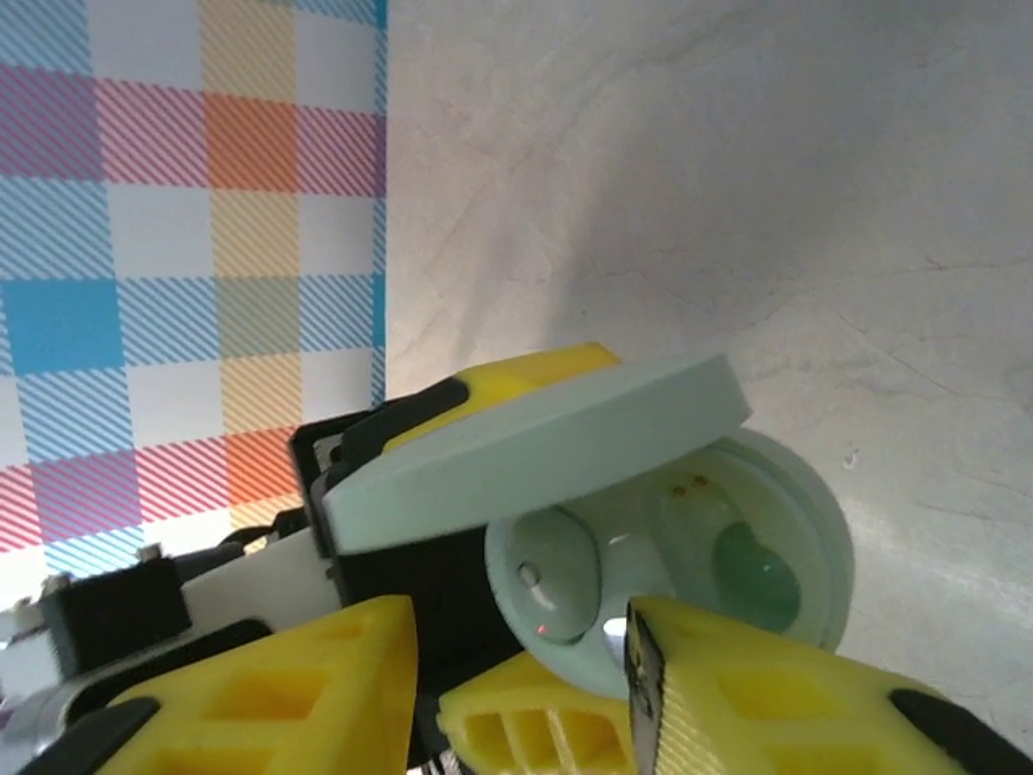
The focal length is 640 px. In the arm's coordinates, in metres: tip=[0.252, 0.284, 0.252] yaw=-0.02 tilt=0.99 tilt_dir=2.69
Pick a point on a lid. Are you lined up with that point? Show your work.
Lid: at (583, 435)
Going straight down, the gripper lands at: (572, 610)
Error right in the image ≈ 0.024 m
Error up in the image ≈ 0.033 m
Image right, in the arm's axes = (cos(yaw), sin(yaw)) = (cos(-0.02), sin(-0.02)) = (1.000, -0.020)
Image up, in the arm's axes = (-sin(yaw), cos(yaw)) = (0.020, 1.000)
Move = error right * image right + error up * image up = 0.024 * (1.000, -0.020) + 0.033 * (0.020, 1.000) = (0.025, 0.033) m
Goal = tip + move = (0.252, 0.284) + (0.025, 0.033) = (0.277, 0.317) m
Distance to move = sqrt(0.025^2 + 0.033^2) = 0.041 m
Lined up (within 0.02 m)? 0.041 >= 0.02, so no
